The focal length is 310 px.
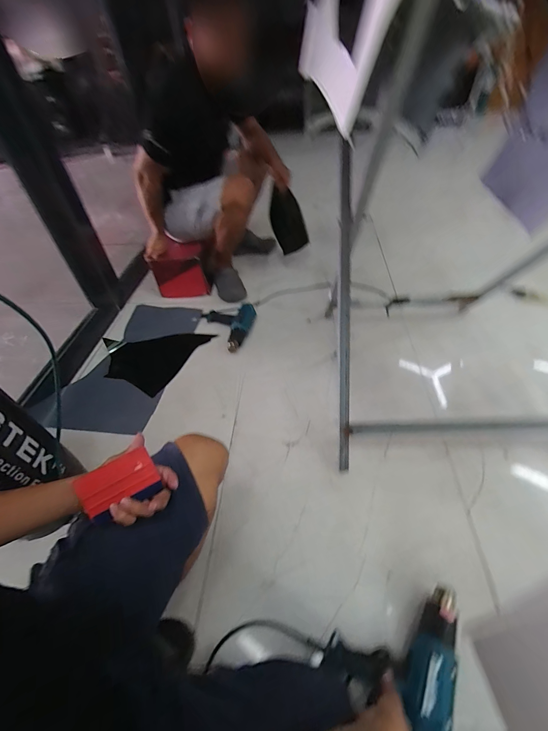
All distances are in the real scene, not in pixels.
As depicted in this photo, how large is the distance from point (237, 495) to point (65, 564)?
42.4 cm

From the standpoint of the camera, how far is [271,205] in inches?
56.93

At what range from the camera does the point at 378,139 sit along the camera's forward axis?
496 millimetres

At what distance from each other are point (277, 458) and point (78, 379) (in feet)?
2.540

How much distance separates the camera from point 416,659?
53.2 cm

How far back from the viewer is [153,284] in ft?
5.026

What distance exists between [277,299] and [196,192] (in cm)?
52.4

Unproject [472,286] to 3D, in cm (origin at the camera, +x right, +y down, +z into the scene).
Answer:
(73.3, -29.3, 114.7)

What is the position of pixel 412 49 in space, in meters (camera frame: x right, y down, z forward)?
(0.166, -0.378, 0.371)

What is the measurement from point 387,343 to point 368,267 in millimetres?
464

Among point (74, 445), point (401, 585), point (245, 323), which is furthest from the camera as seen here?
point (245, 323)

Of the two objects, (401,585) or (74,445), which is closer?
(401,585)

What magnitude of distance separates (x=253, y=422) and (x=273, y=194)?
1.031 m

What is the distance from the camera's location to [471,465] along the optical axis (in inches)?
30.24

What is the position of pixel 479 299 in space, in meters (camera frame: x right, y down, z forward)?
(0.780, -0.250, 1.178)

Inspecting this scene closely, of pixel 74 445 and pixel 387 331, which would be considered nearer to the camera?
pixel 74 445

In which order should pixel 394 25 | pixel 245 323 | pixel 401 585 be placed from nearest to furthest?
pixel 394 25, pixel 401 585, pixel 245 323

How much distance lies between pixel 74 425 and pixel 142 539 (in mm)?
675

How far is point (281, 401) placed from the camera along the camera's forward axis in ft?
3.260

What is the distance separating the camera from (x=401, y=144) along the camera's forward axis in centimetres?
135.3

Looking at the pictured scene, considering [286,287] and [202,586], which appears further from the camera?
[286,287]

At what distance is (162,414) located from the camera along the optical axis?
994 mm

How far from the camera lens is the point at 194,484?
0.501m
